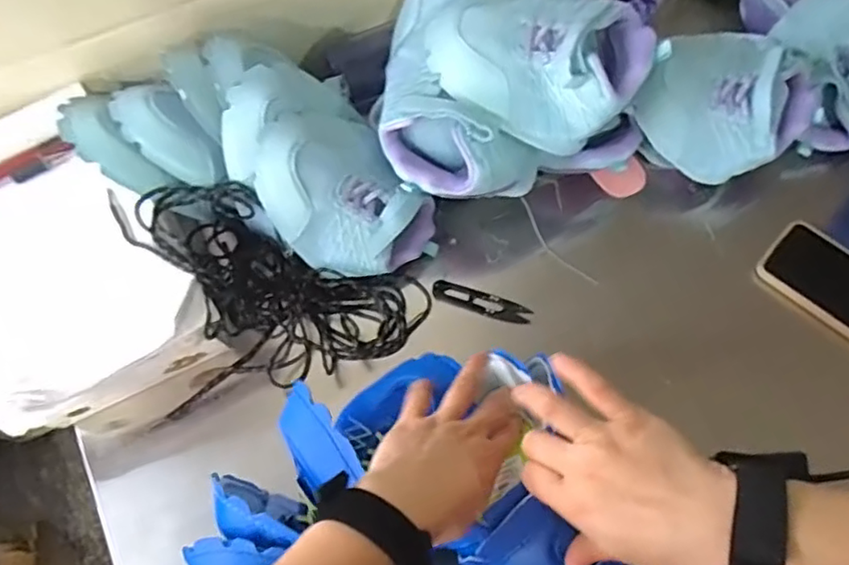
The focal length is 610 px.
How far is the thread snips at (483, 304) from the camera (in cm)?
61.6
